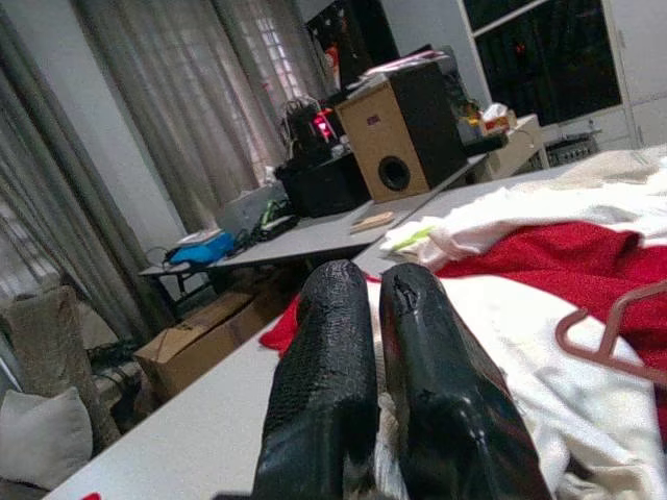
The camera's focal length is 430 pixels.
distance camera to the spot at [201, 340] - 1.32 metres
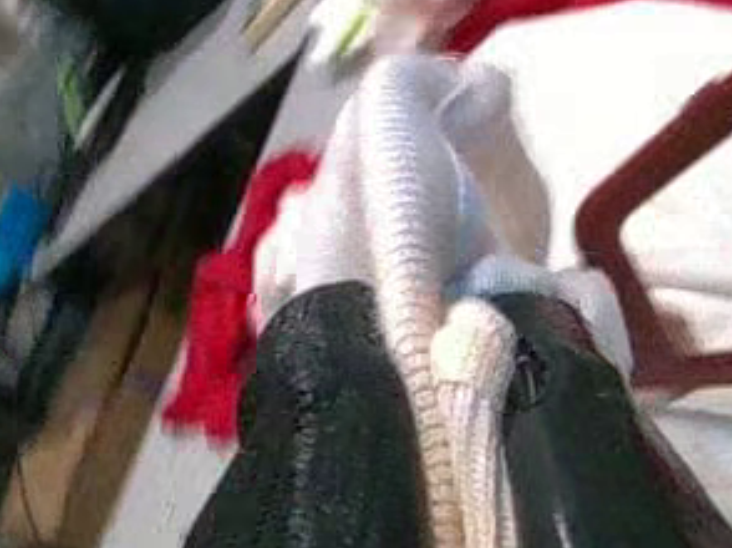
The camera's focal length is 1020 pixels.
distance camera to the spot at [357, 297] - 0.08 metres
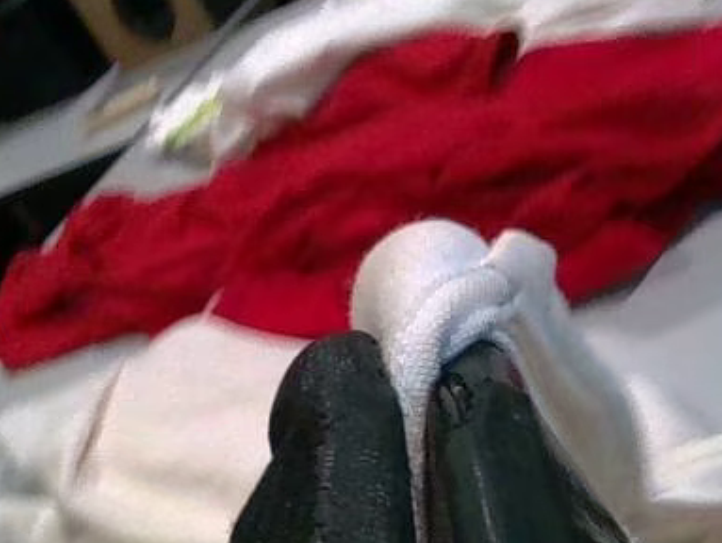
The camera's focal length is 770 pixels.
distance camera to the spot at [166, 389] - 0.41 metres
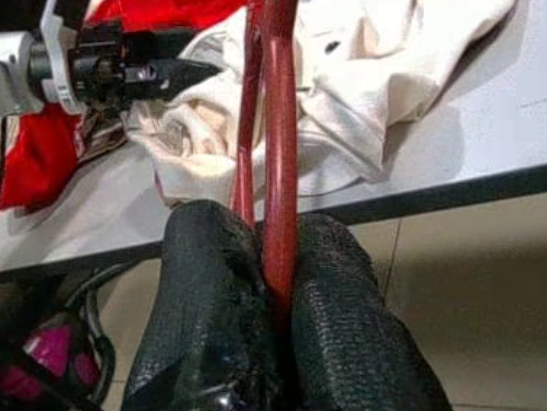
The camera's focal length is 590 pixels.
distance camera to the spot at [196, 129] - 0.36 metres
